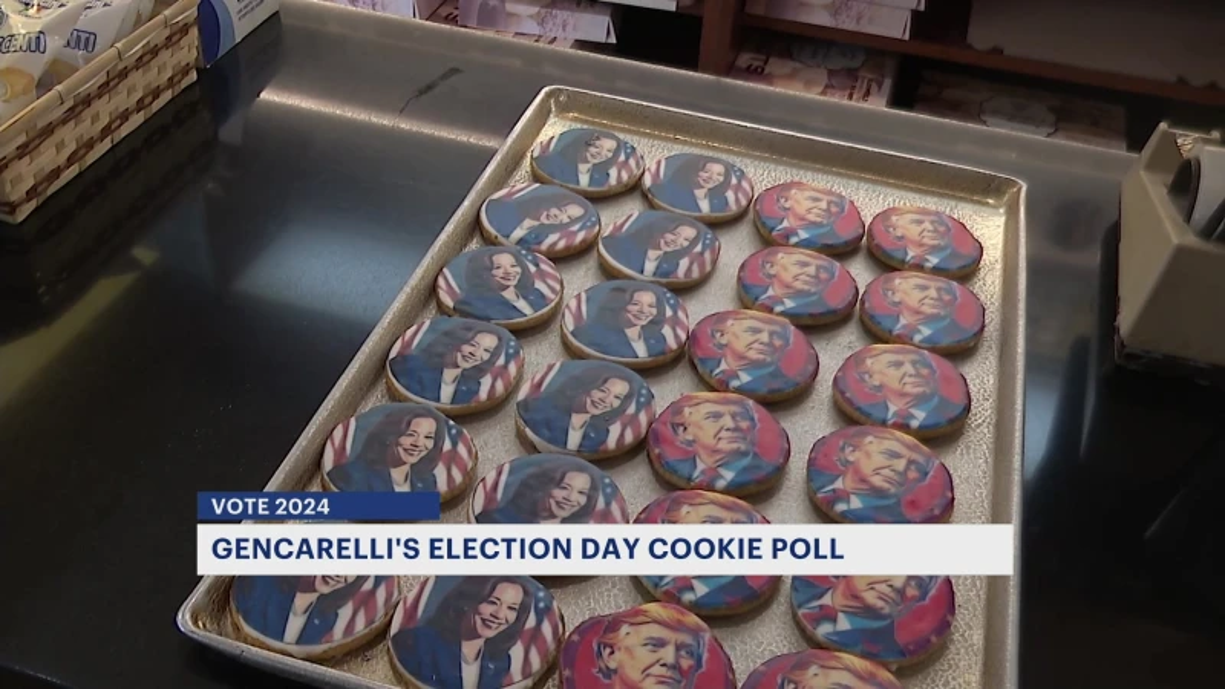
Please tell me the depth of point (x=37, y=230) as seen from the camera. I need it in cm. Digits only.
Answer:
105.4
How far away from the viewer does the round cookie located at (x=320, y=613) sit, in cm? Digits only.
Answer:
82.2
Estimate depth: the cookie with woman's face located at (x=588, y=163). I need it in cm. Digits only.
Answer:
113.9
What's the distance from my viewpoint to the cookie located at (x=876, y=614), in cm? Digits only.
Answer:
85.0
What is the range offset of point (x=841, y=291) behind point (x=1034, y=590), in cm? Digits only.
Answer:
15.3
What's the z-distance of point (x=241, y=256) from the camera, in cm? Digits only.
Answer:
105.9
